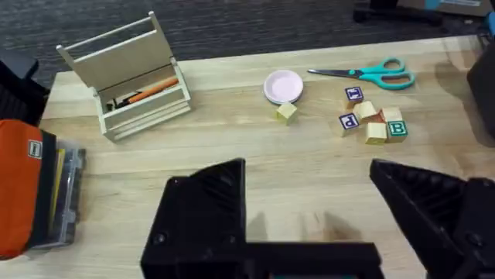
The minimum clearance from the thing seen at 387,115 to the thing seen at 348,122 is 4.5 centimetres.
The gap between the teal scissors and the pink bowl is 2.4 centimetres.
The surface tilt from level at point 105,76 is 82 deg.
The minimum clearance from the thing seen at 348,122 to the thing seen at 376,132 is 1.6 centimetres.
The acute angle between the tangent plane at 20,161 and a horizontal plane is 66 deg.
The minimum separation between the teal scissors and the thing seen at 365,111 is 6.0 centimetres.
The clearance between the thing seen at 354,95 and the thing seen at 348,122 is 2.8 centimetres.
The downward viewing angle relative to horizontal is 63 deg.
